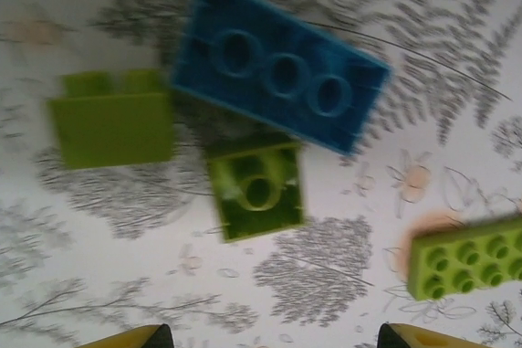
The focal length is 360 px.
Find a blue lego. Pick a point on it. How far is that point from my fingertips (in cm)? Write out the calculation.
Where the fingertips would meet: at (275, 340), depth ≈ 9.4 cm
Blue lego: at (250, 58), depth ≈ 10.7 cm
Forward = object depth - fingertip depth = 10.7 - 9.4 = 1.3 cm
Right of the fingertips ≈ -0.7 cm
Down from the fingertips ≈ -8.0 cm
Straight-line distance = sqrt(forward^2 + right^2 + down^2) = sqrt(1.3^2 + (-0.7)^2 + (-8.0)^2) = 8.1 cm
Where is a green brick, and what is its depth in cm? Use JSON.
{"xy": [461, 260], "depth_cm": 16.7}
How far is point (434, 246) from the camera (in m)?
0.165
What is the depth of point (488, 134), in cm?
15.7
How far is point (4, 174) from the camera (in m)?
0.125
